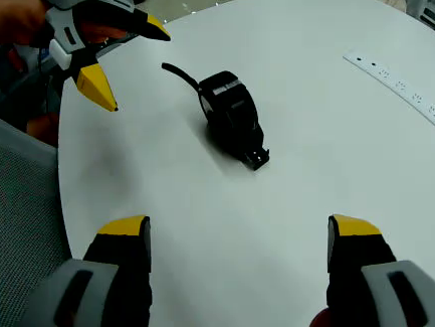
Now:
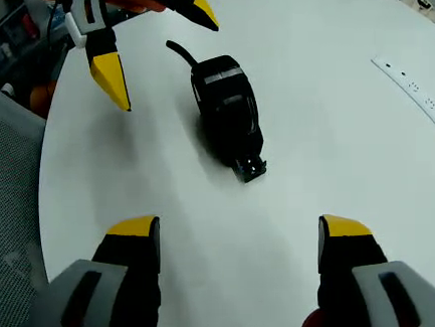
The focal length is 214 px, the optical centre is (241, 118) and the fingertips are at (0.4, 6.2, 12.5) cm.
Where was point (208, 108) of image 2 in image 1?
[216, 114]
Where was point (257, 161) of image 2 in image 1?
[261, 152]
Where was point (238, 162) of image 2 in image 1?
[246, 155]
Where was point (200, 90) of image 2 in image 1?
[210, 100]
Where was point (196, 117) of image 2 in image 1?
[202, 125]
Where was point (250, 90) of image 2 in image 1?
[249, 95]
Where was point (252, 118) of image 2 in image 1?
[253, 117]
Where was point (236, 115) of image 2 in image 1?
[240, 117]
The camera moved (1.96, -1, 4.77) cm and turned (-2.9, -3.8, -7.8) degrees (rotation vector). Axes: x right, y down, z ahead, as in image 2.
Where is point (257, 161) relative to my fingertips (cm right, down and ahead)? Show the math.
Same point in image 1: (261, 152)
Lens distortion: too large to triangulate
Depth by eye ≈ 19.6 cm
Right of the camera = (x - centre x) × depth / focal length = (257 - 241) × 19.6 / 214 = 1.5 cm
Down from the camera = (y - centre y) × depth / focal length = (161 - 118) × 19.6 / 214 = 3.9 cm
From the fingertips = (right, down, depth) - fingertips = (1.5, 3.9, 19.6) - (0.4, 6.2, 12.5) = (1.1, -2.3, 7.1) cm
Would closing now pinch that exact spot? no
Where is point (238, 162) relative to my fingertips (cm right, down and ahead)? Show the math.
Same point in image 1: (246, 155)
Lens distortion: small
Corrected for the turn = (246, 155) rotated by (2.9, 3.8, 7.8) degrees = (256, 145)
Disparity in x = 256 - 238 = 18 px
Pixels from centre = 256 - 241 = 15 px
Depth = (focal length × move right - pixels from centre × move ahead) / disparity = (214 × 1.96 - 15 × 4.77) / 18 = (419.44 - 71.55) / 18 = 347.89 / 18 = 19.3 cm
Right of the camera = (x - centre x) × depth / focal length = (238 - 241) × 19.3 / 214 = -0.3 cm
Down from the camera = (y - centre y) × depth / focal length = (162 - 118) × 19.3 / 214 = 4.0 cm
From the fingertips = (right, down, depth) - fingertips = (-0.3, 4.0, 19.3) - (0.4, 6.2, 12.5) = (-0.7, -2.2, 6.8) cm
Would closing now pinch that exact spot? no
